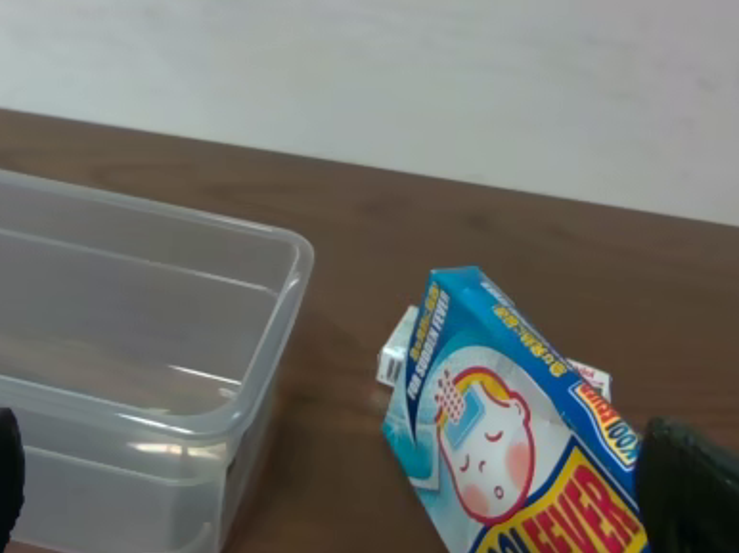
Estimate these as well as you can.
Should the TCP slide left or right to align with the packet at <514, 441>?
right
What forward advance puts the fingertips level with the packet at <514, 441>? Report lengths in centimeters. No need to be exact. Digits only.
10
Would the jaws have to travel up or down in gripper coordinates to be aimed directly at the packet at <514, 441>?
down
